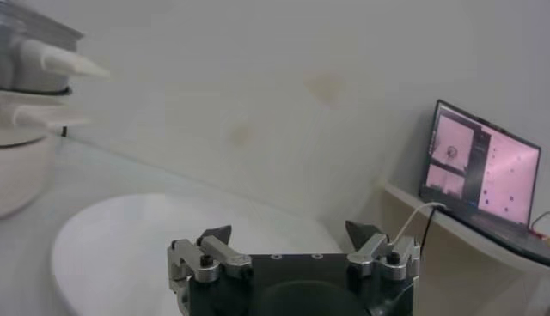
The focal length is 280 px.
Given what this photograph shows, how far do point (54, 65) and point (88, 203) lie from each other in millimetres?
220

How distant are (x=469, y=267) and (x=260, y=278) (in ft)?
3.105

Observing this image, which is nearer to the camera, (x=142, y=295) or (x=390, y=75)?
(x=142, y=295)

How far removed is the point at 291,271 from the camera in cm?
15.3

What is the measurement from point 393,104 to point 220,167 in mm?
475

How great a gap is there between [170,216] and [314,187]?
15.87 inches

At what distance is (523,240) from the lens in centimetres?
52.6

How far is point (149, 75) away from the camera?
62.9 centimetres

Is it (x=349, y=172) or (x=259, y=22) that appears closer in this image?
(x=259, y=22)

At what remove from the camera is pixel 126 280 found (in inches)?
11.37

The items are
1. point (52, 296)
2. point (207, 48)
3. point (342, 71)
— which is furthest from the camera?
point (342, 71)

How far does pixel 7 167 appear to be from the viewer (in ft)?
0.928

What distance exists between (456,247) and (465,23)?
2.016 ft

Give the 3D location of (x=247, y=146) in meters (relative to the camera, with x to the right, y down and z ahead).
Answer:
(-0.072, -0.041, 0.696)

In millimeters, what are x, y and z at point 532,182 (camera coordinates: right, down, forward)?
(709, 53, 778)

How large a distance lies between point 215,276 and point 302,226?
21.68 inches

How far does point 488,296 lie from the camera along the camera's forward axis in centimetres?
89.6

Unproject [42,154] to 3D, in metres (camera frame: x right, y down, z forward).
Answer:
(-0.277, -0.011, 0.331)

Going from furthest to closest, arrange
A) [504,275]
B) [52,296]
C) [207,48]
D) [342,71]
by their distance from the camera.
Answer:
[504,275] > [342,71] > [207,48] > [52,296]

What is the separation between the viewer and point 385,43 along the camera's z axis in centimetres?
70.6

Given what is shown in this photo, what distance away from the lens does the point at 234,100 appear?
0.671m

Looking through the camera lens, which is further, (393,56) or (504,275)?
(504,275)

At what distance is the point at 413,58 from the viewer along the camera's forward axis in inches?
28.56
